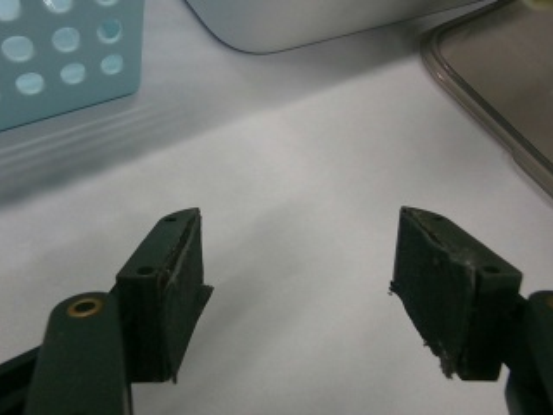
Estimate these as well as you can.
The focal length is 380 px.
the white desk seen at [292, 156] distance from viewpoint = 182 mm.
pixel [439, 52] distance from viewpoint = 256 mm.
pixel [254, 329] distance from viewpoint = 137 mm.
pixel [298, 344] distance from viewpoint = 139 mm.
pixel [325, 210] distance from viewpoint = 172 mm.
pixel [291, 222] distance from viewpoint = 164 mm.
